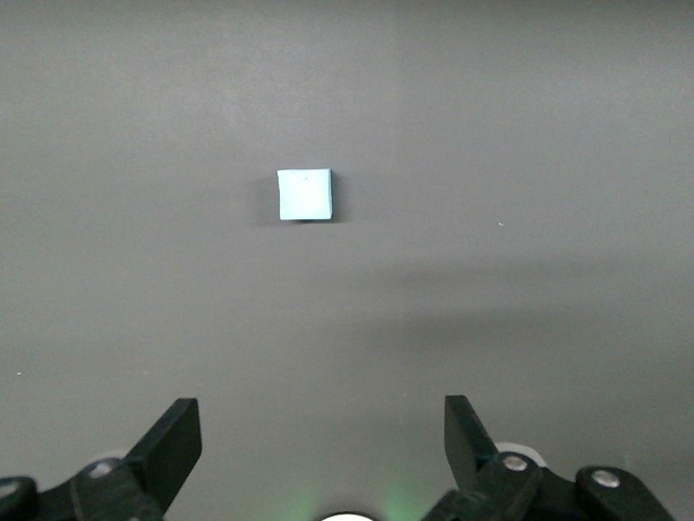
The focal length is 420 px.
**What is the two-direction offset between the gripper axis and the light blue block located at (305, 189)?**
2 inches left / 5 inches up

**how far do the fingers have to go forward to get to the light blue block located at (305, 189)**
14 inches

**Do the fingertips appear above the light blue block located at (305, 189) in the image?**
no

